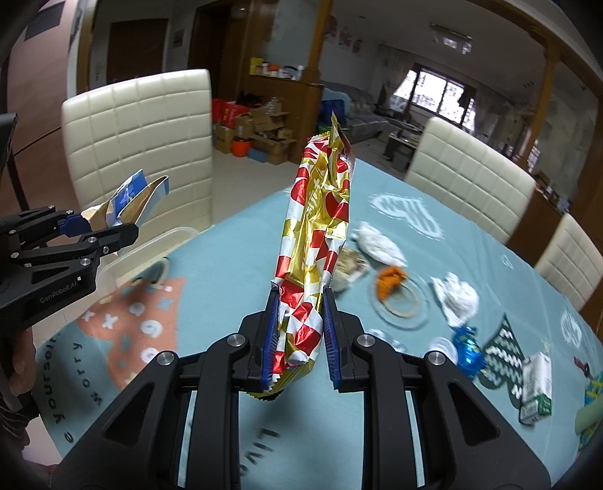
The orange scrap @ (390, 281): more than 0.1 meters from the lens or not? Yes or no?

Yes

Q: distance between point (220, 168) and the orange scrap @ (390, 281)? Answer in meters.

2.09

What depth would a depth sensor at the camera report for point (166, 285)? Answer in meters.

0.22

distance from point (446, 268) to point (360, 63)? Answer in meters.

5.16

For this image, determine the depth of point (446, 268). Answer in meters.

0.32

What depth would a depth sensor at the camera report for point (470, 111)? Answer in meters.

3.61

Going by depth from the camera, is point (438, 88) the nearer one relative to point (220, 168)? Yes or no?

No

How far from point (438, 88) is point (332, 81)? Answer in meters.

2.77

